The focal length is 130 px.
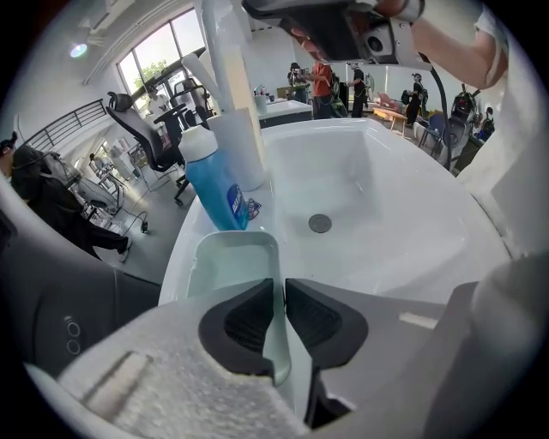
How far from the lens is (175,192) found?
1272mm

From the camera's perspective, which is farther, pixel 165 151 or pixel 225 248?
pixel 165 151

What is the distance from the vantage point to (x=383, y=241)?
0.870 feet

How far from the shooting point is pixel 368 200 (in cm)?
33.7

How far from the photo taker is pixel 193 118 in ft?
4.547

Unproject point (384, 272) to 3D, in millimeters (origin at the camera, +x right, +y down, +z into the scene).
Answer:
(243, 125, 226)

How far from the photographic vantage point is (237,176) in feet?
0.578

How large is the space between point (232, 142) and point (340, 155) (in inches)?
14.08

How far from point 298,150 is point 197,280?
0.389 metres

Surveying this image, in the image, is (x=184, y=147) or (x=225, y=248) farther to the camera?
(x=225, y=248)

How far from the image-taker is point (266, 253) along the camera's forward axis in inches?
5.06

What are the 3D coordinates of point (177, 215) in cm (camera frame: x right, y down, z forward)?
(-90.0, -0.8, 101.2)

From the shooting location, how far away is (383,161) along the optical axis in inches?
10.49

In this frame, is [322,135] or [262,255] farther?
[322,135]

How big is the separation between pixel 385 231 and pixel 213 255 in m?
0.379

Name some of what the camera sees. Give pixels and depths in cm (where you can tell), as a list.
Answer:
- pale green soap dish (227, 267): 12.0 cm
- white sink (403, 215)
- drain (319, 224): 33.0 cm
- small blue bottle (210, 184): 9.3 cm

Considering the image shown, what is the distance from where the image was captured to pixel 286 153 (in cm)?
36.0

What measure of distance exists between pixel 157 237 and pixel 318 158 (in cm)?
135.2
